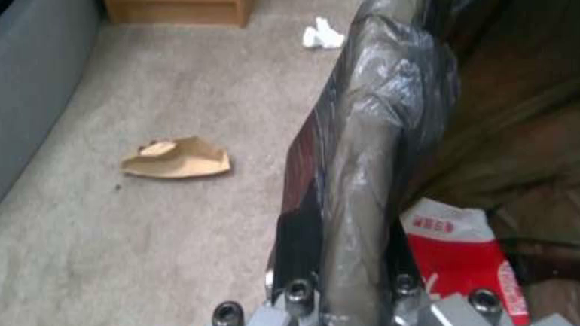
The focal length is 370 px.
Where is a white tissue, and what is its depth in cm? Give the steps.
Position in the image: (323, 37)
Opposite edges: (308, 26), (332, 48)
Apparent size = sqrt((332 - 308)**2 + (48 - 26)**2) = 33 px
True size ~ 8.9 cm
Distance = focal length * true size / apparent size = 370 * 8.9 / 33 = 99.8 cm
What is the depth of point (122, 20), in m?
1.111
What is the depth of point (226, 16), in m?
1.058
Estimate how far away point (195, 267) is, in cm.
65.8
